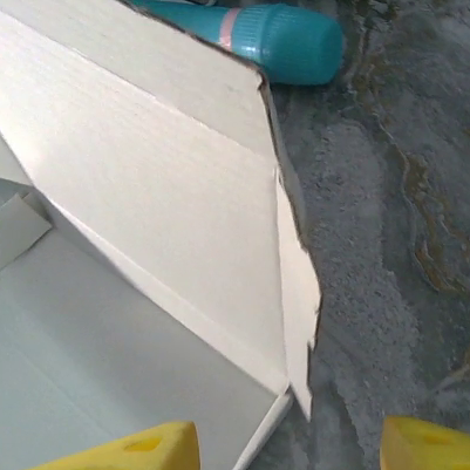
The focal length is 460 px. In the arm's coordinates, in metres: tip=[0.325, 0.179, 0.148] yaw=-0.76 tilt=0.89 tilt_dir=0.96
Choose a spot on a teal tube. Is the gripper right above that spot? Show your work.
Teal tube: pixel (295, 43)
Going straight down, the gripper lands at: (344, 461)
Offset right in the picture ≈ -0.007 m
Offset up in the picture ≈ 0.219 m
Picture right, in the arm's axes = (cos(yaw), sin(yaw)) = (cos(-0.76), sin(-0.76)) = (0.725, -0.689)
Picture up, in the arm's axes = (-sin(yaw), cos(yaw)) = (0.689, 0.725)
Move = offset right · picture right + offset up · picture up = -0.007 · (0.725, -0.689) + 0.219 · (0.689, 0.725) = (0.146, 0.164) m
New position = tip + move = (0.325, 0.179) + (0.146, 0.164) = (0.471, 0.343) m
Length of the move = √(0.146² + 0.164²) = 0.220 m
Lined up (within 0.02 m)? 0.220 ≥ 0.02, so no
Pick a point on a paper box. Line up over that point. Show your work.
Paper box: pixel (164, 302)
Going straight down, the gripper lands at: (344, 461)
Offset right in the picture ≈ -0.086 m
Offset up in the picture ≈ 0.079 m
Picture right, in the arm's axes = (cos(yaw), sin(yaw)) = (cos(-0.76), sin(-0.76)) = (0.725, -0.689)
Picture up, in the arm's axes = (-sin(yaw), cos(yaw)) = (0.689, 0.725)
Move = offset right · picture right + offset up · picture up = -0.086 · (0.725, -0.689) + 0.079 · (0.689, 0.725) = (-0.008, 0.117) m
New position = tip + move = (0.325, 0.179) + (-0.008, 0.117) = (0.317, 0.296) m
Length of the move = √((-0.008)² + 0.117²) = 0.117 m
Lined up to begin with (within 0.02 m)? 0.117 ≥ 0.02, so no
